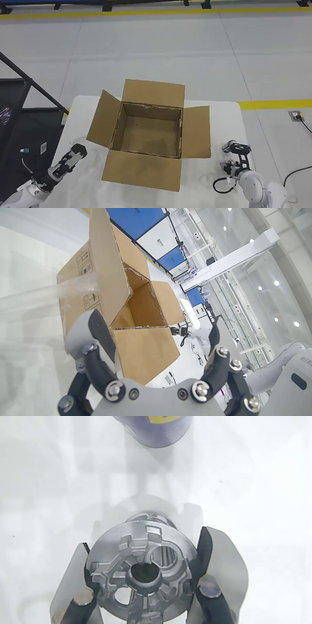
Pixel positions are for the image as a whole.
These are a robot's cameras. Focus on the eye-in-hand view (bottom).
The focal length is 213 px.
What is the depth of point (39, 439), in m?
0.143
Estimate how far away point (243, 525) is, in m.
0.141
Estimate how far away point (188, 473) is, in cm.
13.7
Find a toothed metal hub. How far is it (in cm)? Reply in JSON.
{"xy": [140, 579], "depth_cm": 10.2}
